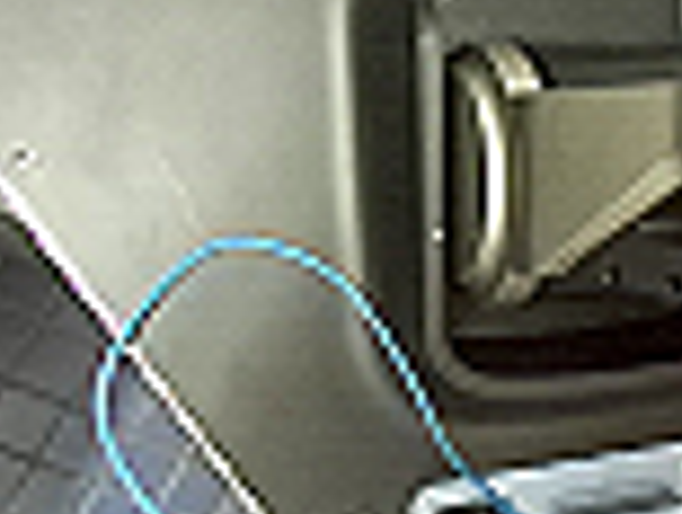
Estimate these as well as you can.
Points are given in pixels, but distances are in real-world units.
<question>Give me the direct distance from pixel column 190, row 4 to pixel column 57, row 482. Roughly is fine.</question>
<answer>approximately 48 cm</answer>
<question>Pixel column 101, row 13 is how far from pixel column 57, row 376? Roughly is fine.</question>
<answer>approximately 41 cm</answer>
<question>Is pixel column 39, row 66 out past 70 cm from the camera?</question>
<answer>no</answer>
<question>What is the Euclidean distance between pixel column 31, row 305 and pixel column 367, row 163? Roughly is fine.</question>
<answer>approximately 41 cm</answer>
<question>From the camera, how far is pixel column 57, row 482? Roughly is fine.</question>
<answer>approximately 72 cm</answer>
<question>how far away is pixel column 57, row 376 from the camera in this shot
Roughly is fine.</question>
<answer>approximately 71 cm</answer>
